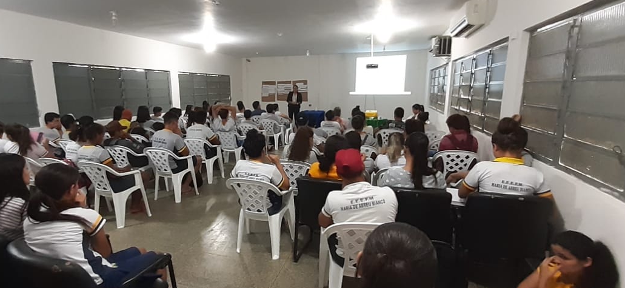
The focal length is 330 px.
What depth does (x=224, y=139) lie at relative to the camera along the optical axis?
5677 millimetres

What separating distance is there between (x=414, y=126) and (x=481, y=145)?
3.00 feet

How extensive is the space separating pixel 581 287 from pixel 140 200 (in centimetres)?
402

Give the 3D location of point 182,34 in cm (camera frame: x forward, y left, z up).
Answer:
(689, 279, 233)

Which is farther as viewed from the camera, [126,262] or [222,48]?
[222,48]

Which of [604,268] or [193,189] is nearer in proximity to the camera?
[604,268]

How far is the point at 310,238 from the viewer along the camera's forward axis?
10.2 ft

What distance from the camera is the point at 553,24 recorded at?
8.91 ft

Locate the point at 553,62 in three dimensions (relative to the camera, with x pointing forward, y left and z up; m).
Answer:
(2.65, -1.78, 0.61)

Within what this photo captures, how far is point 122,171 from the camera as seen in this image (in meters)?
3.29

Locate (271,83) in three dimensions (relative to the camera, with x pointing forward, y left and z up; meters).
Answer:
(13.07, 1.66, 2.39)

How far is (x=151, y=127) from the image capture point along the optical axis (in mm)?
5799

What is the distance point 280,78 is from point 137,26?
7211 mm

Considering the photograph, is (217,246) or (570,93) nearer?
(570,93)

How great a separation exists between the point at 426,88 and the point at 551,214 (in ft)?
30.3

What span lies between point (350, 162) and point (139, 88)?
6.96 meters

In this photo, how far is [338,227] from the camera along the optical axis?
1863 mm

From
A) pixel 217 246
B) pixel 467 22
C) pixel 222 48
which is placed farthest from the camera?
pixel 222 48

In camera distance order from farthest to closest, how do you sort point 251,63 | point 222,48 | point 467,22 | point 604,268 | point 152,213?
point 251,63, point 222,48, point 467,22, point 152,213, point 604,268

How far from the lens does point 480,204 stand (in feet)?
6.88

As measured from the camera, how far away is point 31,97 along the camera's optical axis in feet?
16.2

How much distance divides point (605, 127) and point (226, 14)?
4698mm

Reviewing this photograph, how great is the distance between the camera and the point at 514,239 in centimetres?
213
